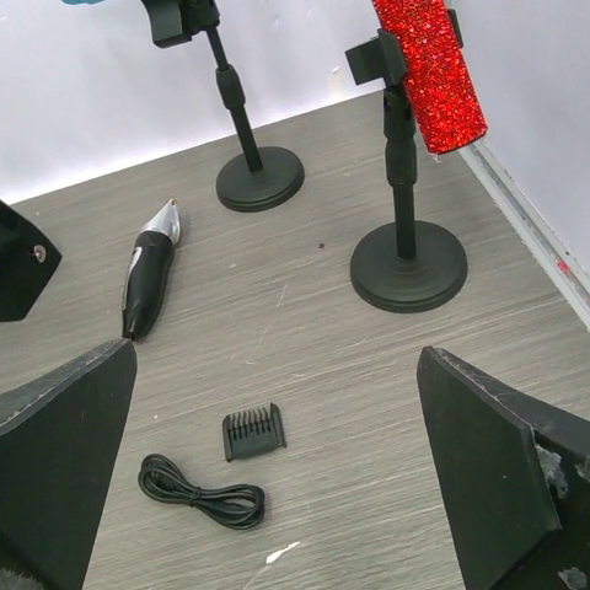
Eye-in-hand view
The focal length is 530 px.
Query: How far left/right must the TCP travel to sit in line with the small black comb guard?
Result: 19 mm to the left.
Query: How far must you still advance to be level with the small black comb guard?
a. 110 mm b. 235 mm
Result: a
